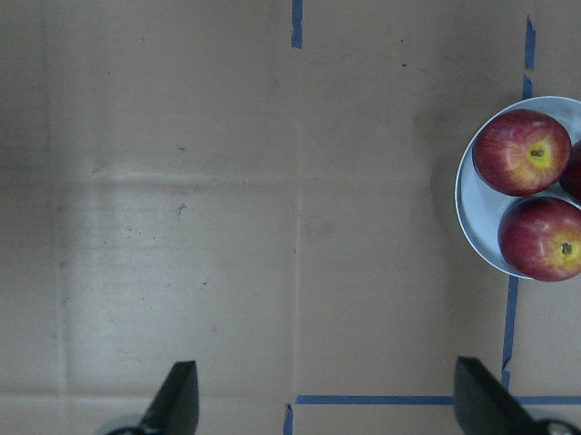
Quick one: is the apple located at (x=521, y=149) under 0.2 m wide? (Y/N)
Y

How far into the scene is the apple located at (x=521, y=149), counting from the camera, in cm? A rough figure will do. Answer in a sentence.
Relative to the camera, the apple located at (x=521, y=149) sits at a depth of 36 cm.

